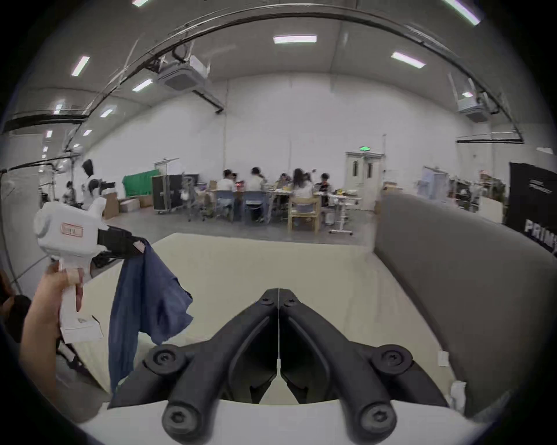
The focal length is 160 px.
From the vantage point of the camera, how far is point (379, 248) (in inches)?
45.89

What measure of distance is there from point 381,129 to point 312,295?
269.17 inches

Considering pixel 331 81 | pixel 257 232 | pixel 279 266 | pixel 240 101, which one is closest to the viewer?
pixel 279 266

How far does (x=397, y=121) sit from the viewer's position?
4618 millimetres

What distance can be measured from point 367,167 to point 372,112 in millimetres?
2267

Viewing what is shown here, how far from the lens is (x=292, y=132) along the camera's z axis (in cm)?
541.3

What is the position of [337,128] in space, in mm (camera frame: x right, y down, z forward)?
(2148, -3432, 5148)

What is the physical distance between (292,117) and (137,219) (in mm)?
6445

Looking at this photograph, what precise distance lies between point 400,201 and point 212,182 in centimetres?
447.4

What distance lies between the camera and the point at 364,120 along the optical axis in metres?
4.889

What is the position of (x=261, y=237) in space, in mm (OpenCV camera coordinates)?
(-309, 275, 2980)

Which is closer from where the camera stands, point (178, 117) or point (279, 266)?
point (279, 266)

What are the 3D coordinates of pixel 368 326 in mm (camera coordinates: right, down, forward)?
(383, 437, 542)

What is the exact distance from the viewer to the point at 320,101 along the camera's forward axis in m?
4.940

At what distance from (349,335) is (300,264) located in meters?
0.602

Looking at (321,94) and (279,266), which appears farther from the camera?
(321,94)

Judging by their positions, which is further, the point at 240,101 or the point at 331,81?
the point at 240,101

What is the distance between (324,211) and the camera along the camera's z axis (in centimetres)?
422.9

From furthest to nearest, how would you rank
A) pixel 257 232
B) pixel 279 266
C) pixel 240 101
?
pixel 240 101
pixel 257 232
pixel 279 266

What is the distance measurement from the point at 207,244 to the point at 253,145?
5318mm

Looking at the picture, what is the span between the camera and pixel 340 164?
18.002 feet

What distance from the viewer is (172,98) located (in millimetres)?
5407

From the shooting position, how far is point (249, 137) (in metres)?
5.635
